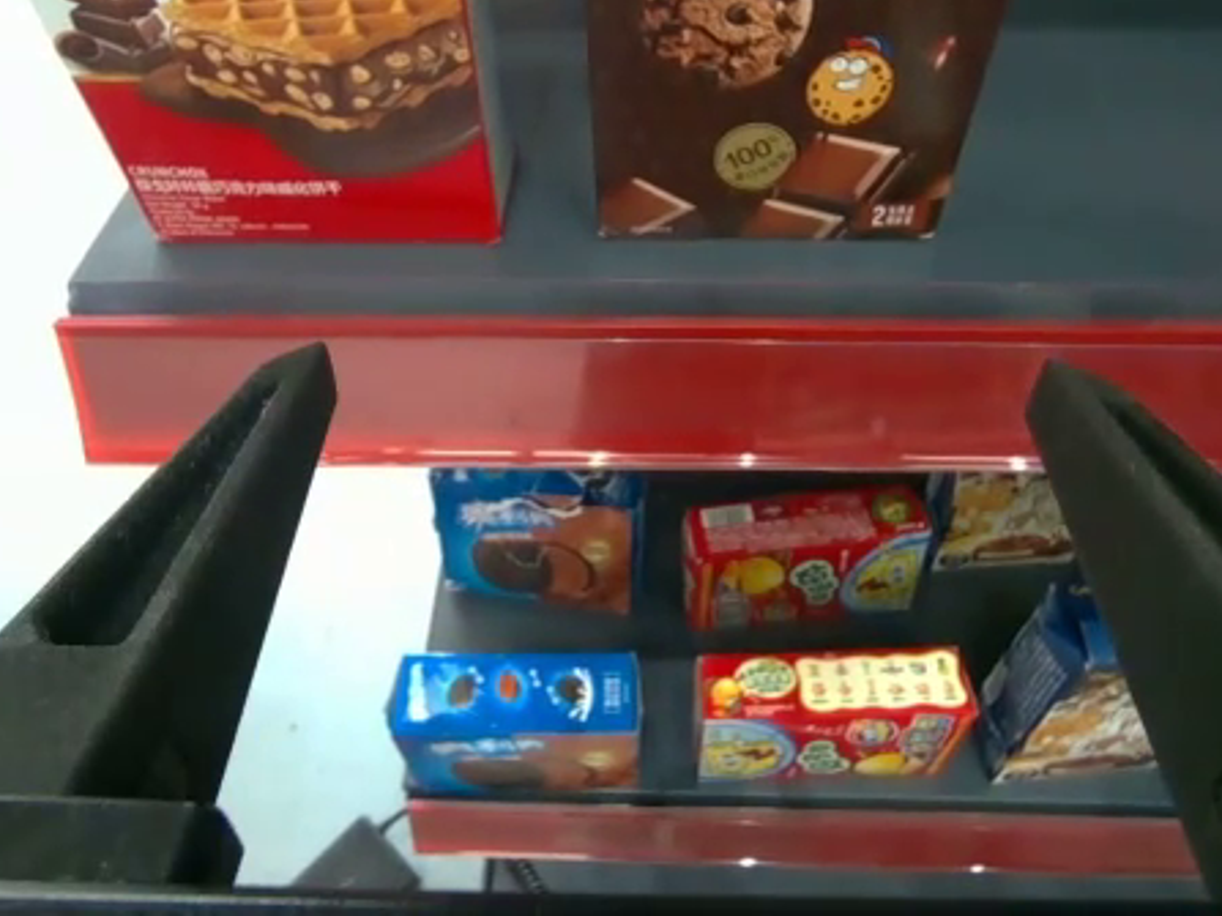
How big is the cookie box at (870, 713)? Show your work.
True size ≈ 14.8 cm
Opposite edges: (701, 719), (974, 710)
Size in the image = √((974 - 701)² + (719 - 710)²) = 273 px
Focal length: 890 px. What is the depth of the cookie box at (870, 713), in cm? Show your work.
Depth = focal length × true size / size in the image = 890 × 14.8 / 273 = 48.2 cm
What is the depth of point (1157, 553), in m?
0.097
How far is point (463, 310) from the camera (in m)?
0.233
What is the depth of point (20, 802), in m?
0.064
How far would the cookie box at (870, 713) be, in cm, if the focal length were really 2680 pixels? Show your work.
Depth = focal length × true size / size in the image = 2680 × 14.8 / 273 = 145.3 cm
